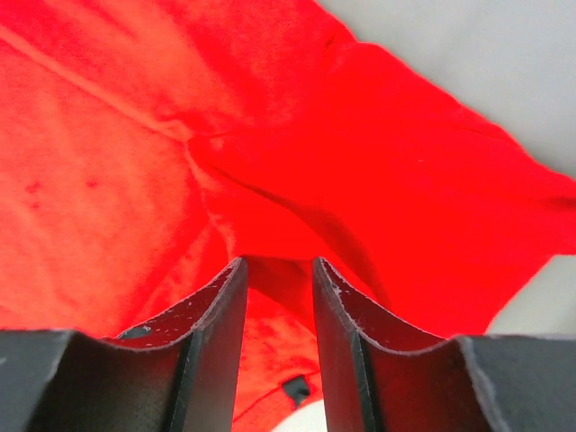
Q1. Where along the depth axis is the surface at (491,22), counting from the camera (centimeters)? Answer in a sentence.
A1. Seen from the camera, the surface at (491,22) lies at a depth of 16.3 cm.

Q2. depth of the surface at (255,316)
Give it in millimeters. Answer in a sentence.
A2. Looking through the camera, the surface at (255,316) is about 210 mm away.

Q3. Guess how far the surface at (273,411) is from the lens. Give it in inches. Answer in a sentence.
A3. Looking through the camera, the surface at (273,411) is about 8.9 in away.

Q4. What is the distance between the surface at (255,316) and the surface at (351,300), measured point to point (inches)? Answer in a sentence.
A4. The Euclidean distance from the surface at (255,316) to the surface at (351,300) measures 4.9 in.

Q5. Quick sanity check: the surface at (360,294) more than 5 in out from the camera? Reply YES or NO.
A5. NO

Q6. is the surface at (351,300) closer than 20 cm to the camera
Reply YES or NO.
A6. YES

